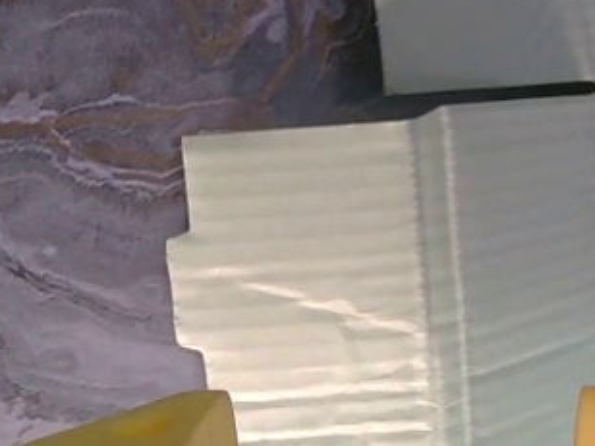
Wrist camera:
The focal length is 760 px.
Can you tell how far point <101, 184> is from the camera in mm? approx. 124 mm
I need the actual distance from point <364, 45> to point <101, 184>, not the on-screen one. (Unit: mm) approx. 53 mm
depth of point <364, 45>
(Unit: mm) approx. 139 mm
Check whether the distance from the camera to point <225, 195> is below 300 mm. yes
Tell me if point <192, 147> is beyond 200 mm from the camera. no
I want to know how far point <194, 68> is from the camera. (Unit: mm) approx. 128 mm
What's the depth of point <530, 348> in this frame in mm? approx. 133 mm
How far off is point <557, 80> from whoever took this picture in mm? approx. 136 mm
